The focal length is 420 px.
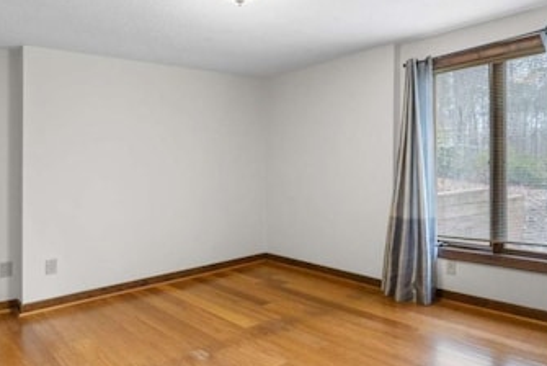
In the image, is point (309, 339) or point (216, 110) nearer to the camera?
point (309, 339)

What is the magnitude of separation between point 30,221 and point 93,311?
1025 mm

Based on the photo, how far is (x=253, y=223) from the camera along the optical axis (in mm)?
5794

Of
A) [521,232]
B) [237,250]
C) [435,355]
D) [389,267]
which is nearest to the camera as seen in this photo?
[435,355]

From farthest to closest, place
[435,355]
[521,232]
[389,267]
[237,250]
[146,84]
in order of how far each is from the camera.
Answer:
[237,250] → [146,84] → [389,267] → [521,232] → [435,355]

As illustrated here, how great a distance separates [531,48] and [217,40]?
8.79ft

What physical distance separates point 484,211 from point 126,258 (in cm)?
362

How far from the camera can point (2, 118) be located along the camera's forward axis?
424cm

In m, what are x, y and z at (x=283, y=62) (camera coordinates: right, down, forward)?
(0.14, -1.40, 4.89)

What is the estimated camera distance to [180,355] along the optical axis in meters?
3.01

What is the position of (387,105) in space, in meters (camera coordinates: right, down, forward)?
(1.19, -0.80, 4.23)

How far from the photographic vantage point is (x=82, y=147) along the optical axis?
440 centimetres

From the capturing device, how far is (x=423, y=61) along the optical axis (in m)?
3.87

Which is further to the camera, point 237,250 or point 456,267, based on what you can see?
point 237,250

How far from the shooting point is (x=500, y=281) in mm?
3479

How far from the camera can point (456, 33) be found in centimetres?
368

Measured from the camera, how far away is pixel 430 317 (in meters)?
3.50

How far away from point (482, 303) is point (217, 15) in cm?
327

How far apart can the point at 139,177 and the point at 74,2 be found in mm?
2112

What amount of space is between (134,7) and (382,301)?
3.26 metres

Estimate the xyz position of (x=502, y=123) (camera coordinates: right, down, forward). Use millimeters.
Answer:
(1972, -515, 3472)

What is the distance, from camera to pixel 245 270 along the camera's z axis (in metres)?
5.37

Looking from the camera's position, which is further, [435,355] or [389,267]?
[389,267]
